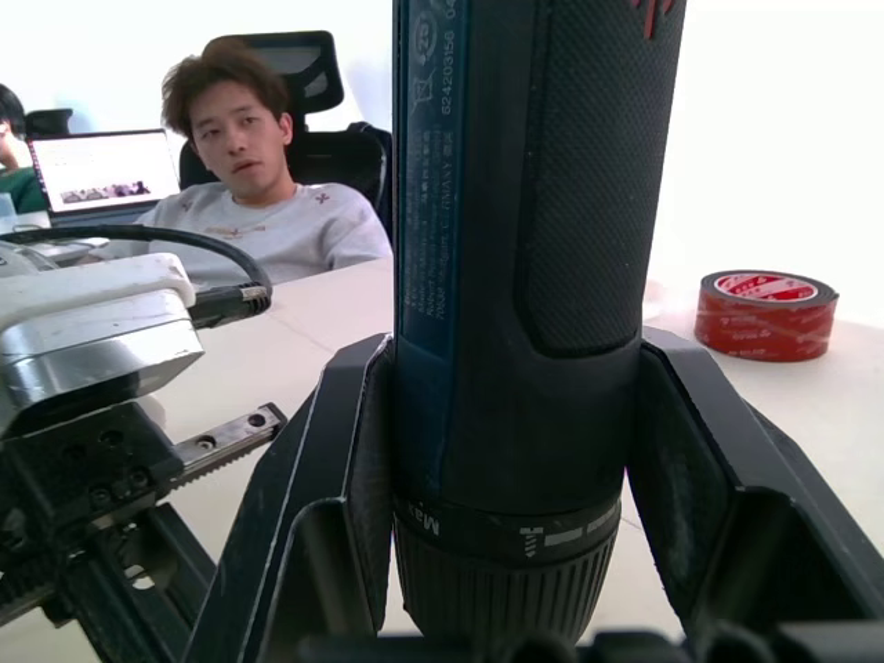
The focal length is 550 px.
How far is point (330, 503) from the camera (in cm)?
5.9
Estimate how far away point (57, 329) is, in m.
0.102
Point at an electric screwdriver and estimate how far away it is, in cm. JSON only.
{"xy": [532, 104], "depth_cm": 6.0}
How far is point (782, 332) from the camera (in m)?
0.490
